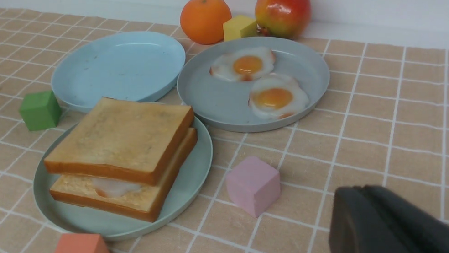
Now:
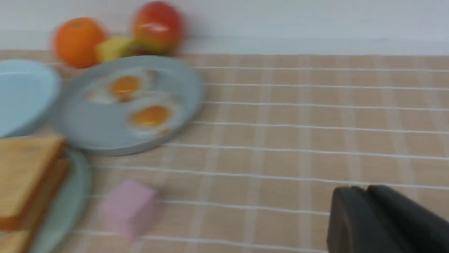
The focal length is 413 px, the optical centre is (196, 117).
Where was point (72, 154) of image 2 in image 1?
[196, 124]
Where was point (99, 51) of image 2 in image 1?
[224, 29]
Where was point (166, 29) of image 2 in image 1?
[292, 11]
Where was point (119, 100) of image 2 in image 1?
[241, 79]
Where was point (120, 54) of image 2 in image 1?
[245, 34]
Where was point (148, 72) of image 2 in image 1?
[270, 53]
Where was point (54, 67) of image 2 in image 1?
[181, 41]
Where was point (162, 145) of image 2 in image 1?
[283, 127]
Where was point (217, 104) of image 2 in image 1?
[342, 93]
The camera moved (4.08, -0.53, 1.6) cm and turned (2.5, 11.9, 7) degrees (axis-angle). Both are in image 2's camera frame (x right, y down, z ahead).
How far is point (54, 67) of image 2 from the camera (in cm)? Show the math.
Same point in image 1: (181, 41)
Lens distortion: small
Corrected for the turn = (181, 41) rotated by (-2.5, -11.9, -7) degrees = (85, 65)
Parallax in x = 85 - 54 = 31 px
Pixels from centre = 85 - 196 = -111 px
Depth = (focal length * move right - pixels from centre * move ahead) / parallax = (413 * 4.08 - (-111) * 1.6) / 31 = (1685.04 - (-177.6)) / 31 = 1862.64 / 31 = 60.1 cm
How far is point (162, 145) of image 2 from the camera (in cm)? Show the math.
Same point in image 1: (283, 127)
Lens distortion: small
Corrected for the turn = (283, 127) rotated by (-2.5, -11.9, -7) degrees = (198, 139)
Parallax in x = 198 - 162 = 36 px
Pixels from centre = 198 - 196 = 2 px
Depth = (focal length * move right - pixels from centre * move ahead) / parallax = (413 * 4.08 - 2 * 1.6) / 36 = (1685.04 - 3.2) / 36 = 1681.84 / 36 = 46.7 cm
